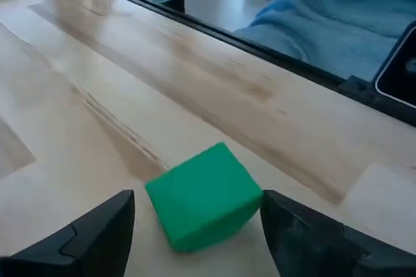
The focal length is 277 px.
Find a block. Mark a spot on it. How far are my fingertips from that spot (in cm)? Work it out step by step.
Where the fingertips would meet: pixel (201, 204), depth ≈ 11.0 cm
Block: pixel (201, 195), depth ≈ 10.3 cm
Forward = object depth - fingertip depth = 10.3 - 11.0 = -0.7 cm
Right of the fingertips ≈ -0.1 cm
Down from the fingertips ≈ -0.4 cm
Straight-line distance = sqrt(forward^2 + right^2 + down^2) = sqrt((-0.7)^2 + (-0.1)^2 + (-0.4)^2) = 0.8 cm
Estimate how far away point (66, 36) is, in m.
0.24
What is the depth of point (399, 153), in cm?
15.2
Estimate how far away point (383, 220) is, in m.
0.12
